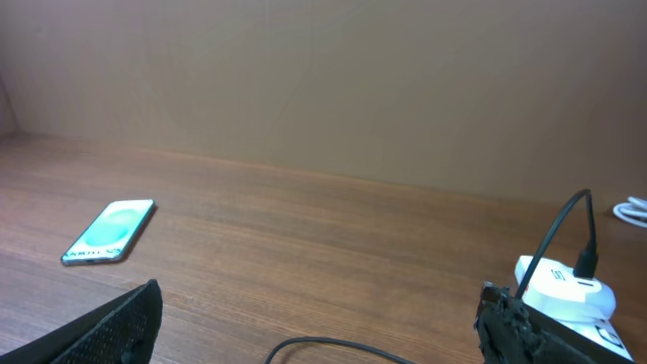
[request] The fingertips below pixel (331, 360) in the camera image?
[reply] No.
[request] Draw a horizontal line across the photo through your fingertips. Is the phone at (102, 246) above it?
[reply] Yes.
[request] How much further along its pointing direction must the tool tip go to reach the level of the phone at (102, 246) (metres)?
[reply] 0.264 metres.
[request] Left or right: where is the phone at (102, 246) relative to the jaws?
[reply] Left.
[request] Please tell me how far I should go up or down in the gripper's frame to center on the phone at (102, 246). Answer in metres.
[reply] Down 0.173 metres.
